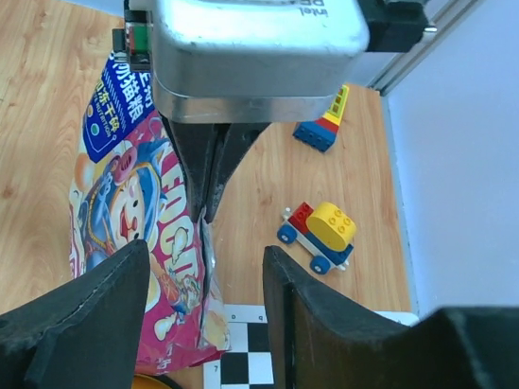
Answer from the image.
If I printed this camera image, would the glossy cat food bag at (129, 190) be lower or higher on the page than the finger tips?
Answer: Higher.
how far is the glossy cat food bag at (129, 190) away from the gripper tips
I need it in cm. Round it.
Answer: 18 centimeters.
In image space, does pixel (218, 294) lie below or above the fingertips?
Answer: Below.
